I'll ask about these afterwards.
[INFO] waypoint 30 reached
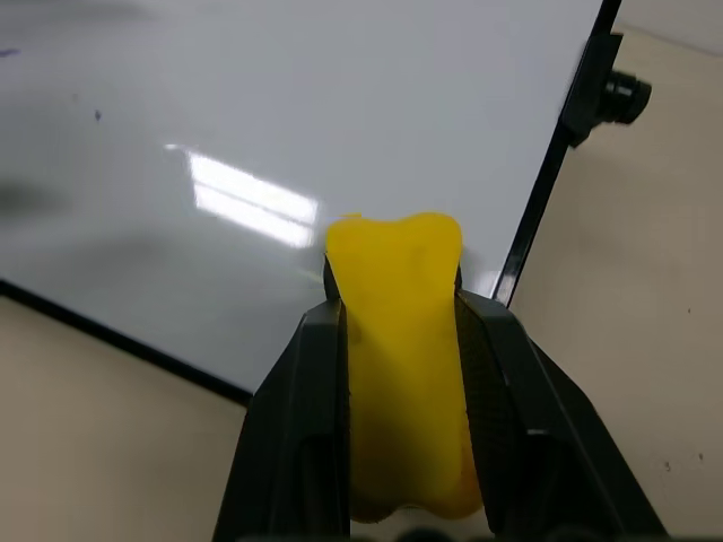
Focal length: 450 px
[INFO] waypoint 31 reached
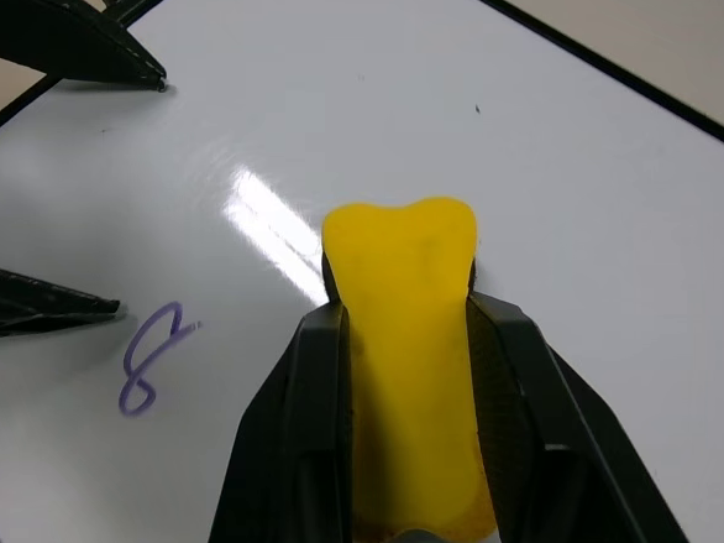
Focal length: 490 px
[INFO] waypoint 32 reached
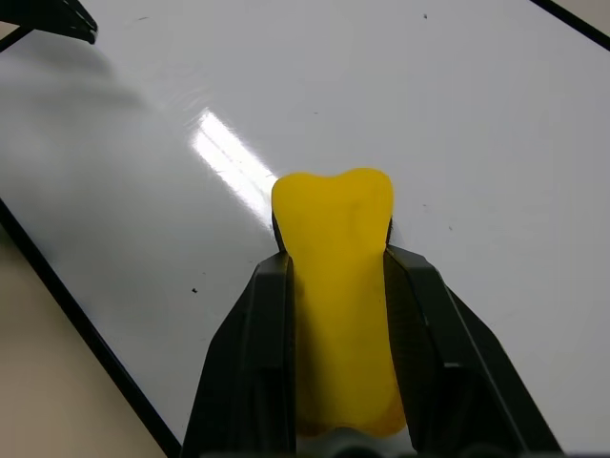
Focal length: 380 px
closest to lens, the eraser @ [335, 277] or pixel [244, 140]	eraser @ [335, 277]
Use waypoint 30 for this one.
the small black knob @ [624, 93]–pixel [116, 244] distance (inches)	6.4
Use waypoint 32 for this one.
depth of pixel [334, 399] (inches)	3.4
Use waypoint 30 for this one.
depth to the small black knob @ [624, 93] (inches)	5.4
